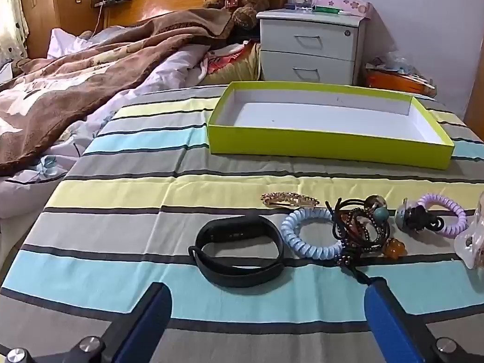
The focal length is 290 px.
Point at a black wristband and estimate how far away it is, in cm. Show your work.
Position in the image: (246, 226)
Edges: (188, 251), (283, 251)
Size in the image = 283 - 188 = 95 px
True size ≈ 6.8 cm
Depth = focal length × true size / size in the image = 290 × 6.8 / 95 = 20.8 cm
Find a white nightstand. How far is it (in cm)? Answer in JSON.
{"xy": [303, 46], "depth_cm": 97.3}
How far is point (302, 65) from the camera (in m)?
1.030
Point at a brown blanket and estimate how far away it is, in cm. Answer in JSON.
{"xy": [31, 109], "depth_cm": 57.7}
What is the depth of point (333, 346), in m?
0.153
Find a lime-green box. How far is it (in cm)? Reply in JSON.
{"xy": [256, 117], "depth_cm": 36.1}
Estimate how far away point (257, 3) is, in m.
1.026
